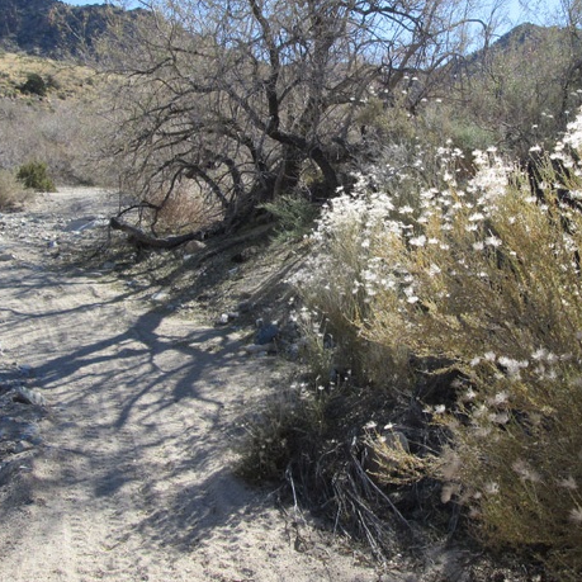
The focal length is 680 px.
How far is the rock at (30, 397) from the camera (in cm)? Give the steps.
Endpoints: (13, 395), (47, 402)
True size ≈ 24.0 cm
Apparent size = √((47 − 13)² + (402 − 395)²) = 35 px
Distance from the camera = focal length × true size / apparent size = 680 × 24.0 / 35 = 466.3 cm
